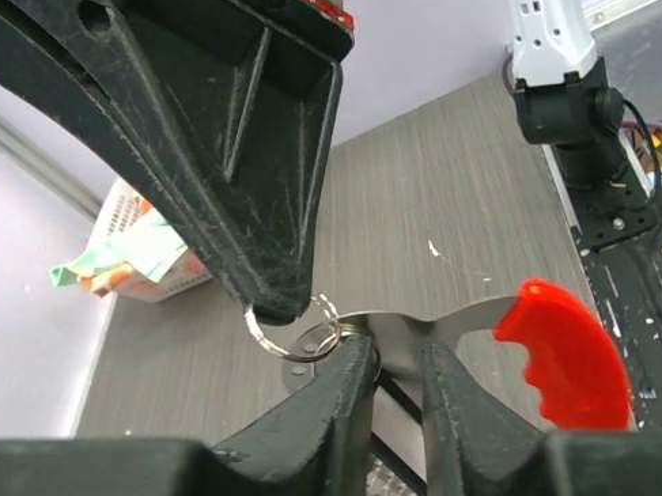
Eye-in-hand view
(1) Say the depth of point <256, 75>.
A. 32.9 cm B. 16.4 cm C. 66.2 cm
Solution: B
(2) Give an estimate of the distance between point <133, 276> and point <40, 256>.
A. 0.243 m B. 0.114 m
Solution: A
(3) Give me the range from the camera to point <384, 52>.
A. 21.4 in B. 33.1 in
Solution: B
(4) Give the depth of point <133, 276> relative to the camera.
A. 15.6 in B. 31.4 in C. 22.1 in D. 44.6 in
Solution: B
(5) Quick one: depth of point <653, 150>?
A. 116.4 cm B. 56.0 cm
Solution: B
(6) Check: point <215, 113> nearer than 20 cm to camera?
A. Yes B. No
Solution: A
